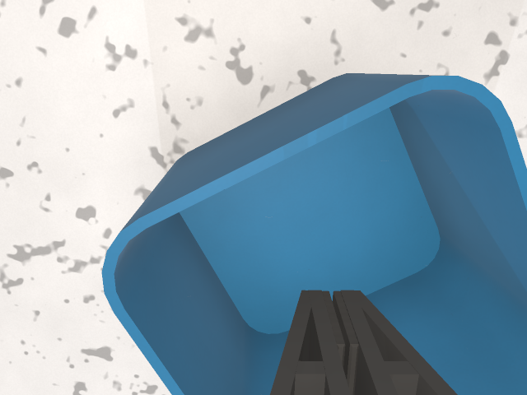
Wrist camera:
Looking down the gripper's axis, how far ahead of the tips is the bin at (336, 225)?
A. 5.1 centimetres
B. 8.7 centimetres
B. 8.7 centimetres
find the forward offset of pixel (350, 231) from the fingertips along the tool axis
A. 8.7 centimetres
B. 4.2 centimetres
A. 8.7 centimetres
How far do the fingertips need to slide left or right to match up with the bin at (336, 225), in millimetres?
18 millimetres right
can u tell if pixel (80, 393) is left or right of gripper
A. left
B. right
A. left
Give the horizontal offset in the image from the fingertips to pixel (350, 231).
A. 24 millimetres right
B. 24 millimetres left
A. 24 millimetres right
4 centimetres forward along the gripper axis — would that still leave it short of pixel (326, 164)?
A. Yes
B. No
A. Yes
